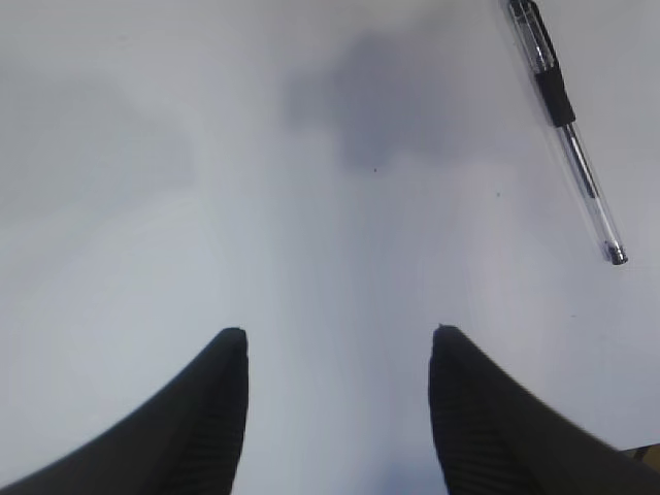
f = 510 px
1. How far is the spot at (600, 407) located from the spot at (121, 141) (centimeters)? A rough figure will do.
30
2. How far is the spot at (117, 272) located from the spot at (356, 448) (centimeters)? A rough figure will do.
15
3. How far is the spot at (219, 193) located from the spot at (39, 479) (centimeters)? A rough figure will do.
19
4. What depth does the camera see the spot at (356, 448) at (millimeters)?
275
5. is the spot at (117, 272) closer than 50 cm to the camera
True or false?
true
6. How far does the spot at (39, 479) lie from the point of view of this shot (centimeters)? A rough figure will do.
6
